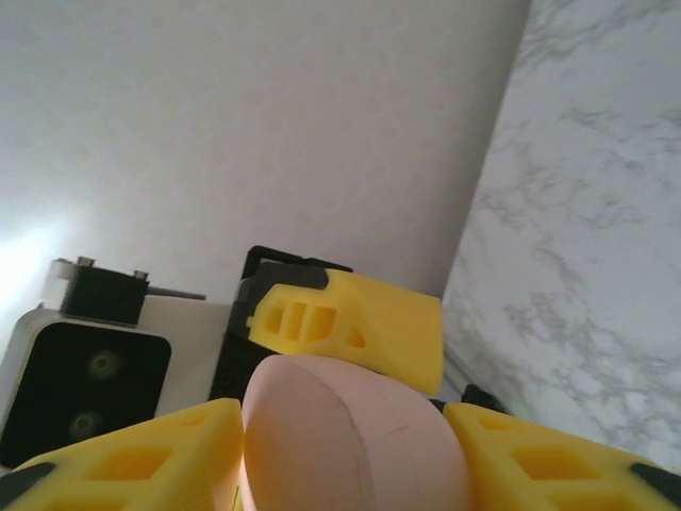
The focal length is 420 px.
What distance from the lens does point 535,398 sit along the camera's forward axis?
1.622 ft

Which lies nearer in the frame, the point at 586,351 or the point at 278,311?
the point at 278,311

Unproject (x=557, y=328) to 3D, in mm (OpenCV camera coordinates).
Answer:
(250, 85, 482)

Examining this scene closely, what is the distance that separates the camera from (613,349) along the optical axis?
0.41 meters

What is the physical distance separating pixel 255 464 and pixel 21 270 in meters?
0.70

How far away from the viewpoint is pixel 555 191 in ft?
1.70

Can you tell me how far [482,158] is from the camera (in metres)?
0.75

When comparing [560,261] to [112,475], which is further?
[560,261]

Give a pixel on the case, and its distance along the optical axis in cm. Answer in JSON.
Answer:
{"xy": [351, 437], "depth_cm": 6.5}

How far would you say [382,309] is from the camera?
0.327 feet

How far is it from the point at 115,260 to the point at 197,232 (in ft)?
0.43

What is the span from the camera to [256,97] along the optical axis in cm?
62.9

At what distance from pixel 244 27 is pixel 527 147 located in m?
0.44

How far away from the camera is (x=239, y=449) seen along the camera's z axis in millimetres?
90

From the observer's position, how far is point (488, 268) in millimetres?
624

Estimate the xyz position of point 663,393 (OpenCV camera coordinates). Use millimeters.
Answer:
(280, 120, 358)

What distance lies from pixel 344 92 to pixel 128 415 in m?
0.62

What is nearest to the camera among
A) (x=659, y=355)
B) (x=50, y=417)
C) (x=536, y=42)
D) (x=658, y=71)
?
(x=50, y=417)
